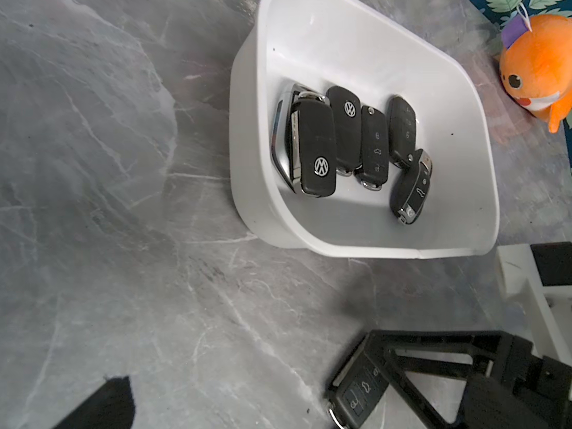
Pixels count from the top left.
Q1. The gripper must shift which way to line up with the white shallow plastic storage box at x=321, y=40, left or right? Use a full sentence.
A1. In this image, the white shallow plastic storage box at x=321, y=40 sits on the gripper's right.

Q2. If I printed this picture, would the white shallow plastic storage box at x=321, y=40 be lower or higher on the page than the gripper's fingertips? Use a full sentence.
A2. In the picture, the white shallow plastic storage box at x=321, y=40 appears higher than the gripper's fingertips.

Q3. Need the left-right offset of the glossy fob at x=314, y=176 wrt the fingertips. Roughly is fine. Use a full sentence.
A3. In the left-right direction, the glossy fob at x=314, y=176 is displaced from the claw by 5 mm to the right.

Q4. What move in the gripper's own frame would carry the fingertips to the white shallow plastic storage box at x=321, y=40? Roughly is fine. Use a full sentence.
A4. The fingertips will meet the white shallow plastic storage box at x=321, y=40 after a gripper-frame move of 10 mm to the right, 68 mm up and 221 mm forward.

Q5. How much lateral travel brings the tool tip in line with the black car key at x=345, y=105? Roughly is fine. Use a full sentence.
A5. The left-right offset of the black car key at x=345, y=105 with respect to the end effector is 31 mm to the right.

